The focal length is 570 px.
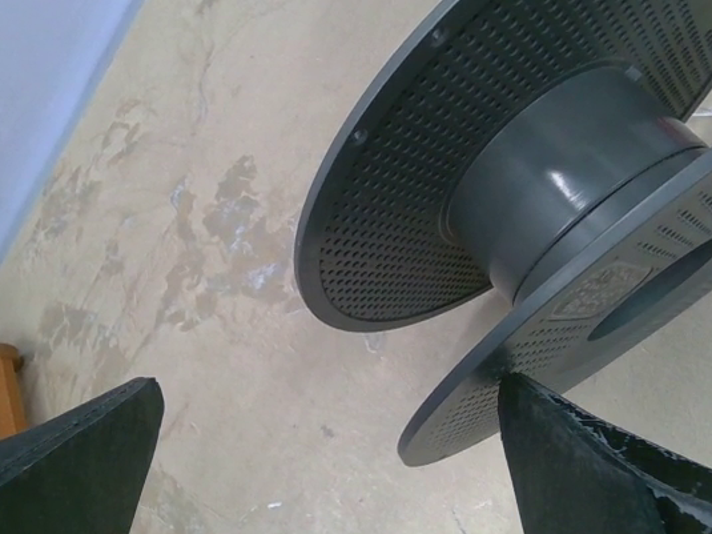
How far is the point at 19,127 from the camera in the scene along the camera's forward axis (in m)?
0.487

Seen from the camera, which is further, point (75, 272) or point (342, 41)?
point (75, 272)

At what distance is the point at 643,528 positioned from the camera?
7.4 cm

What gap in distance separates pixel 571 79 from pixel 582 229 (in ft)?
0.140

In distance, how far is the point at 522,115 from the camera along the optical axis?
158mm

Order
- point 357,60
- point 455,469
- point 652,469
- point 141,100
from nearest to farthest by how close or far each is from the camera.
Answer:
point 652,469
point 455,469
point 357,60
point 141,100

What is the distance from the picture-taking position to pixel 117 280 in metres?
0.419

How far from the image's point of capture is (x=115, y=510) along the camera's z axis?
0.116 meters

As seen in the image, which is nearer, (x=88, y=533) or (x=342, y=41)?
(x=88, y=533)

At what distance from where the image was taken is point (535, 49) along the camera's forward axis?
0.469ft

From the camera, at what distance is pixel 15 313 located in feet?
1.493

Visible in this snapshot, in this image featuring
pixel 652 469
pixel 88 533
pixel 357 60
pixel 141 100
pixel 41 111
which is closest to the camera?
pixel 652 469

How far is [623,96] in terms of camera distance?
156 millimetres

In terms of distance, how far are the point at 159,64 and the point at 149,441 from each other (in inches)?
15.67

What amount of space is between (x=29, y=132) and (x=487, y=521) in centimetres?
47.4

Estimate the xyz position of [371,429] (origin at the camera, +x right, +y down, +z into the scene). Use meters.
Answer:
(0.009, 0.090, 0.313)

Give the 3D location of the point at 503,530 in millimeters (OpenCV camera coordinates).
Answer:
(73, 129, 273)

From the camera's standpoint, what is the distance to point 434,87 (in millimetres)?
139

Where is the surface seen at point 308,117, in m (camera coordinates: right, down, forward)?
(-0.032, -0.100, 0.388)

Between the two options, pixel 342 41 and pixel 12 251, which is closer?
pixel 342 41

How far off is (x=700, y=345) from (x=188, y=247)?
31.4 cm

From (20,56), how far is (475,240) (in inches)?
17.90

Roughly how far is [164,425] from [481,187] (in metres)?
0.288
